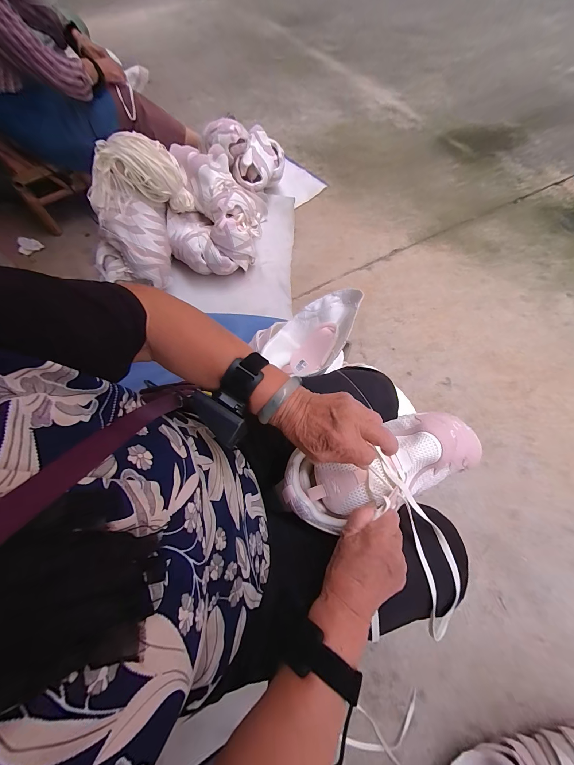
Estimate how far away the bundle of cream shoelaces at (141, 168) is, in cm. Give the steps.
Endpoints: (88, 198), (194, 199)
Actual span ≈ 36.3 cm
Apparent span = √((194 - 88)² + (199 - 198)²) = 106 px
Focal length ≈ 290 px
Distance from the camera = focal length × actual span / apparent span = 290 × 36.3 / 106 = 99.3 cm
